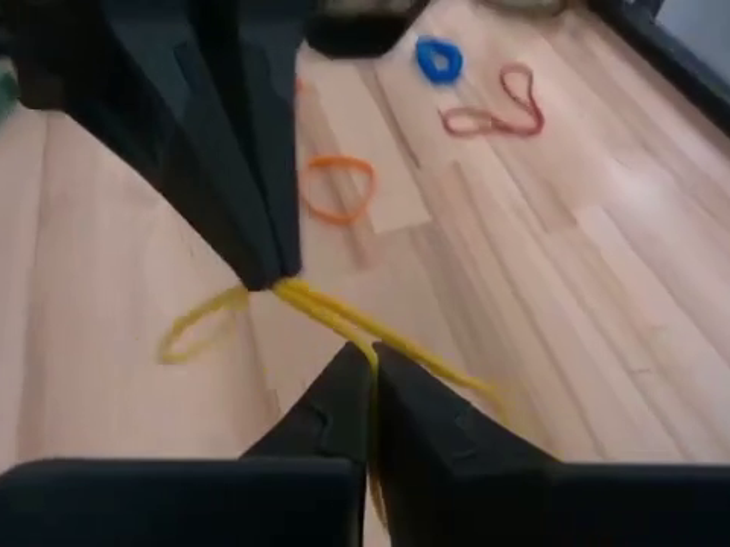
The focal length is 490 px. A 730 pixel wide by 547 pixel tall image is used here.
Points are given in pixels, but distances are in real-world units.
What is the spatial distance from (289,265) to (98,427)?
21.8cm

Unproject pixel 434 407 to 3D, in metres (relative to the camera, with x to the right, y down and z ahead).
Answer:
(0.010, 0.020, 0.074)

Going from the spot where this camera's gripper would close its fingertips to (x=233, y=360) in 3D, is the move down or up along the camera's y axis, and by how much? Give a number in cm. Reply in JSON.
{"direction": "down", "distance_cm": 3.2}

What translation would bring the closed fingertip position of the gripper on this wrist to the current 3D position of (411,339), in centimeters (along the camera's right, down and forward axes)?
(2.4, 2.0, 18.5)

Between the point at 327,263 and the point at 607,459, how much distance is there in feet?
0.629

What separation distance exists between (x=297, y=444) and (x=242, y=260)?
5.5 centimetres

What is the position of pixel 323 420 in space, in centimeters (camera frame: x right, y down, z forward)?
(-0.6, 2.0, 6.8)

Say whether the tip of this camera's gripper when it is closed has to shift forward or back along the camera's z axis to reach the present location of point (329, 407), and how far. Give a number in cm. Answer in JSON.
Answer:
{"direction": "back", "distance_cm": 3.7}

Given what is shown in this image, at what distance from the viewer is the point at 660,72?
0.447 metres

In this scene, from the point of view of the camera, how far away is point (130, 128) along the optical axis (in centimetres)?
11.3

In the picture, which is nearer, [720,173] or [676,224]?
[676,224]

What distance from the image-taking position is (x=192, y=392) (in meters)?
0.271

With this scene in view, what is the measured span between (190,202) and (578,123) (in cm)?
38.0

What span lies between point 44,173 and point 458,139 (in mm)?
324

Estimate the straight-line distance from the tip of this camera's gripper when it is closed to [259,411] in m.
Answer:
0.178

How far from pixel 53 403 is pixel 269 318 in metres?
0.131

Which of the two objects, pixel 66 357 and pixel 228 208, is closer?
pixel 228 208

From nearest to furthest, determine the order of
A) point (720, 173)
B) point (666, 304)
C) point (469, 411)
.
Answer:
point (469, 411) → point (666, 304) → point (720, 173)

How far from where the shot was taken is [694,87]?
424 mm

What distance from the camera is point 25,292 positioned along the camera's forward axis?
30.3 cm

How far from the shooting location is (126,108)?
0.367 ft

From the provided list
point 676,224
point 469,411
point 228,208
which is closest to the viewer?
point 469,411

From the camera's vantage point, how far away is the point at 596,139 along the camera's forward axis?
398 millimetres

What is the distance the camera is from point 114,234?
33.2 cm

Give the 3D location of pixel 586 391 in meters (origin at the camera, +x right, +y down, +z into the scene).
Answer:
(0.122, 0.065, 0.281)

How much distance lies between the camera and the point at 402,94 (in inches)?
16.67

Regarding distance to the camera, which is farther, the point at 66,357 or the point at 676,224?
the point at 676,224
